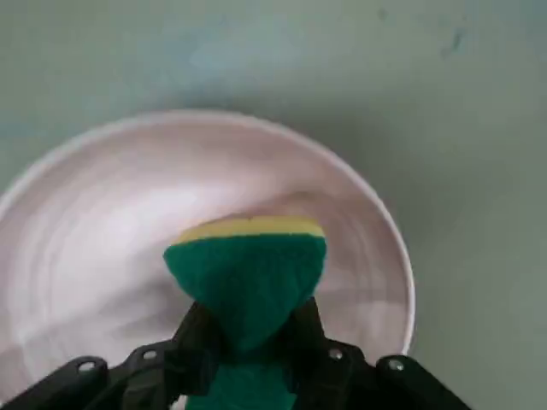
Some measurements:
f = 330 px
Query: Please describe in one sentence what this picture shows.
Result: A black gripper holds a green and yellow sponge over a pale pink plate resting on a greyish-green surface.
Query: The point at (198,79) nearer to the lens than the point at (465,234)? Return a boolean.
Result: True
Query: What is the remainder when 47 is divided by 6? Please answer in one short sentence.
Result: The remainder is 5.
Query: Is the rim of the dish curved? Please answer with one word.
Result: Yes
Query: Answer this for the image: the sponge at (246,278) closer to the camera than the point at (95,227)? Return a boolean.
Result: True
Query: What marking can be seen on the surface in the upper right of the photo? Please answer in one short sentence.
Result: There is a small, dark bluish smudge on the surface.
